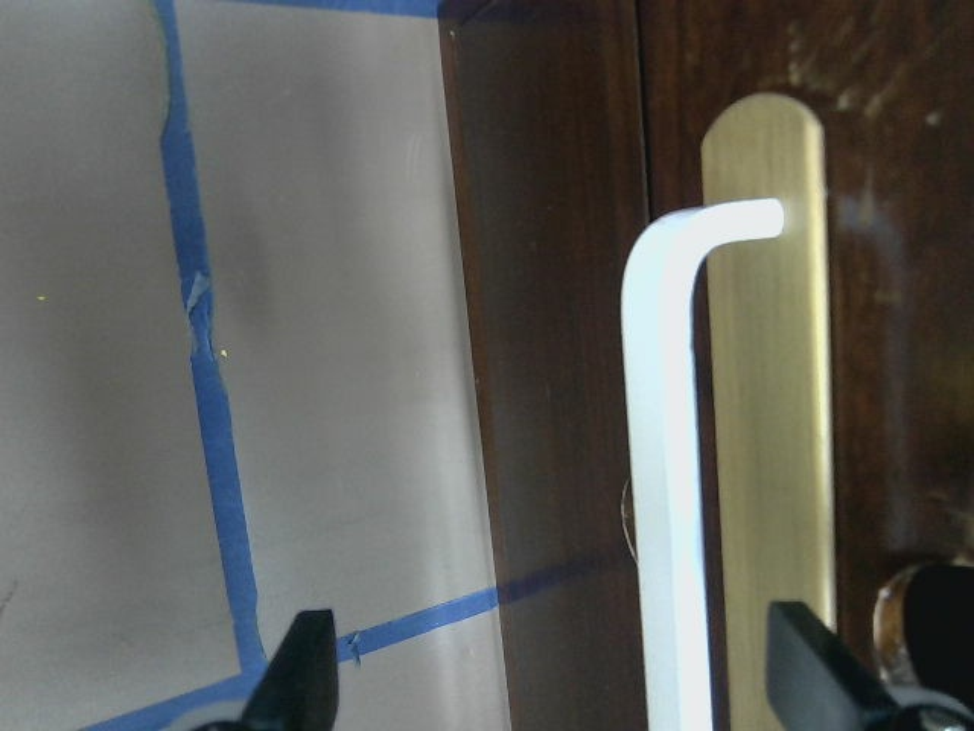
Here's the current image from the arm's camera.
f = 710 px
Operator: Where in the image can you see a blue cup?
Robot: no blue cup visible
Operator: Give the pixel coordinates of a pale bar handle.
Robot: (668, 486)
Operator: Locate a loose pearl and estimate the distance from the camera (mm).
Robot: not in the image
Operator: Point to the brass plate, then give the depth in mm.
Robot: (767, 381), 147mm
